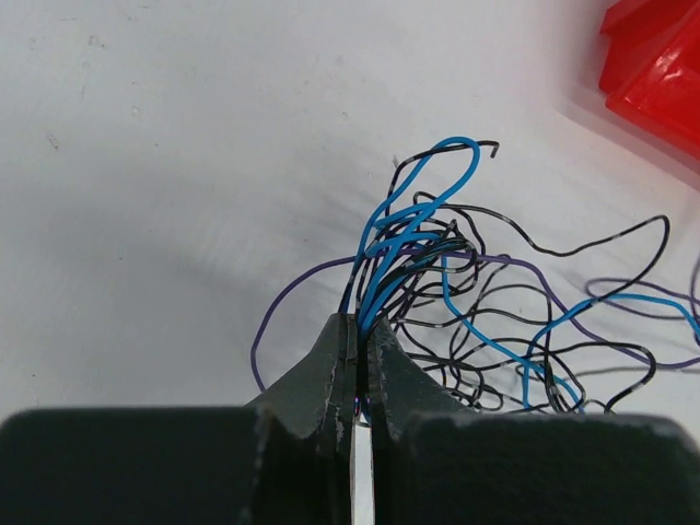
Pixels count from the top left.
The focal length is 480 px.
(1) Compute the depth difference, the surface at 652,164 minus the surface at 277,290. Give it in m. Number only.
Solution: 0.054
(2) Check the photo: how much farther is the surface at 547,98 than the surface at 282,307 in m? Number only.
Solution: 0.038
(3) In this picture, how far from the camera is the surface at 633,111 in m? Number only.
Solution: 0.206
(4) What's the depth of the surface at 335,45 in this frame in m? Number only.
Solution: 0.203
